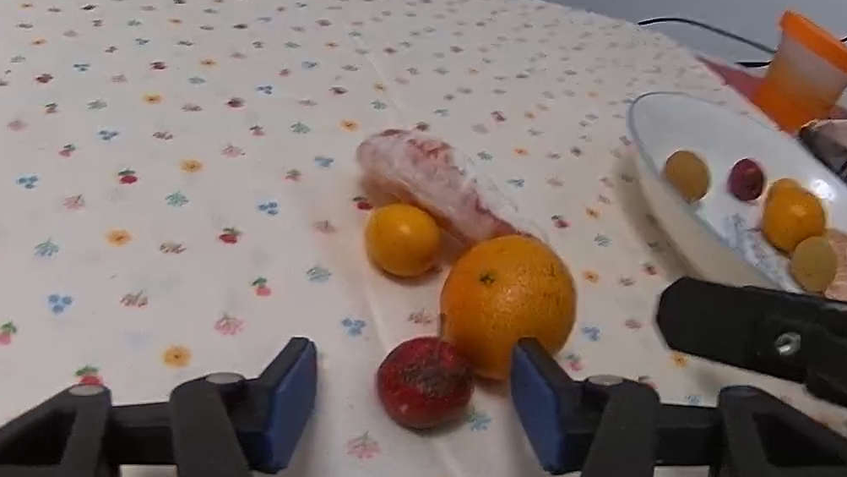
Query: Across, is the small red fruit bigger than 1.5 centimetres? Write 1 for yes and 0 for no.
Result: 1
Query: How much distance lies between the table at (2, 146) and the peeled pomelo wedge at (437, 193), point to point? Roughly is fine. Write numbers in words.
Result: sixteen centimetres
